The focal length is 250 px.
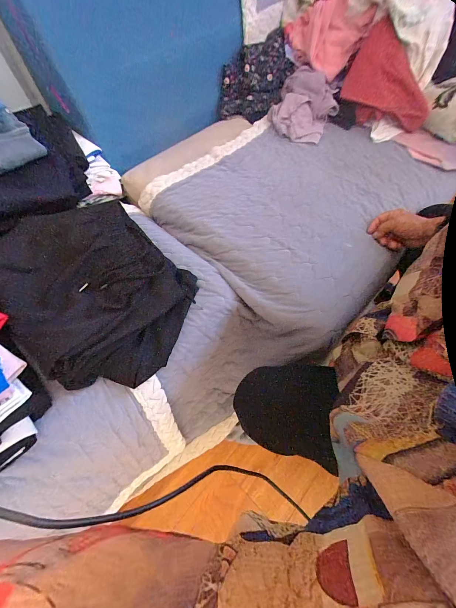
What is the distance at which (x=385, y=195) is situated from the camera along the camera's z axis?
62.5 centimetres

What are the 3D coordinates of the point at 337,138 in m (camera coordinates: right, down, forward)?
(0.322, -0.485, 0.746)

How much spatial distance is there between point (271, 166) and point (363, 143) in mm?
302

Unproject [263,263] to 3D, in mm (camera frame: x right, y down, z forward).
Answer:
(72, -82, 517)

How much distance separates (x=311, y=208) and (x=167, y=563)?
0.631 metres

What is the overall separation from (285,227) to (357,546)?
1.723ft

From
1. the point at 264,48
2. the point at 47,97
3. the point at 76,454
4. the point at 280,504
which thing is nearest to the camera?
the point at 76,454

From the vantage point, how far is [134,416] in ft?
1.368

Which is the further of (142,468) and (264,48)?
(264,48)

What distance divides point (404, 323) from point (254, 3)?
3.274 feet

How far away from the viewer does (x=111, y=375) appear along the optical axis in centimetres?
39.2

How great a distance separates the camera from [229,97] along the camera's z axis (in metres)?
0.785

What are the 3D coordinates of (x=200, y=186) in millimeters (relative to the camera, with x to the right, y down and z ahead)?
(-68, -289, 629)

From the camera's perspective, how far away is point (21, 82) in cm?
60.8

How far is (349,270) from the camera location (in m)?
0.508

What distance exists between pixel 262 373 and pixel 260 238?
280 mm

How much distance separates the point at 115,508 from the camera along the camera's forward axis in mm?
521

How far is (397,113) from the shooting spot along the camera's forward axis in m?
0.745

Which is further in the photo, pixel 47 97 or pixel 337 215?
pixel 47 97

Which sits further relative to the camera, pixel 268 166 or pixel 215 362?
pixel 268 166

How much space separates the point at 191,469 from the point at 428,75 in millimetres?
1291

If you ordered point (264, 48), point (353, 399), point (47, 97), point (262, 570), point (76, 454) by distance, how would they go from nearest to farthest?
point (262, 570) → point (353, 399) → point (76, 454) → point (47, 97) → point (264, 48)

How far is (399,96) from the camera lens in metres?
0.738
